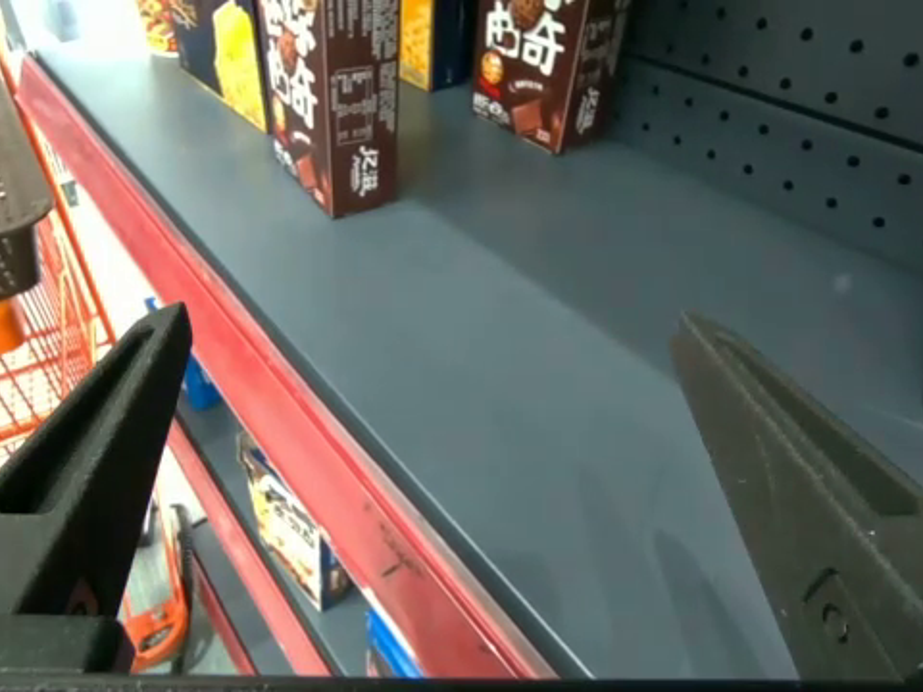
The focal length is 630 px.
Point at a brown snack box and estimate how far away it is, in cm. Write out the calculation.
Location: (548, 41)
Edge pixels: (476, 72), (613, 77)
Span in pixels = sqrt((613 - 476)^2 + (77 - 72)^2) = 137 px
True span: about 9.1 cm
Distance = focal length * true span / span in pixels = 630 * 9.1 / 137 = 41.8 cm
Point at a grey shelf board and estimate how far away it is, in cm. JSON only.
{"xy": [466, 308], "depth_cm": 31.4}
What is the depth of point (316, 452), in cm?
27.4
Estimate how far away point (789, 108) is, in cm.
34.8
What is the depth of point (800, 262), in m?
0.339
